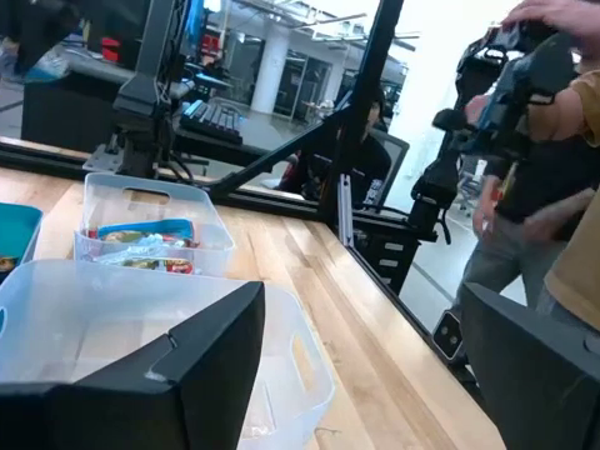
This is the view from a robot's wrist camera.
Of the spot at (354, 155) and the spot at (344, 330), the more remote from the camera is the spot at (354, 155).
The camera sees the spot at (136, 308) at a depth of 35.8 centimetres.
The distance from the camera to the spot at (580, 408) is 5.9 centimetres.
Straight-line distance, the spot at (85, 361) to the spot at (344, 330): 28.2 centimetres.
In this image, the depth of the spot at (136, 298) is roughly 35.4 centimetres.
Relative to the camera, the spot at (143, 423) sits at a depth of 4.8 centimetres.
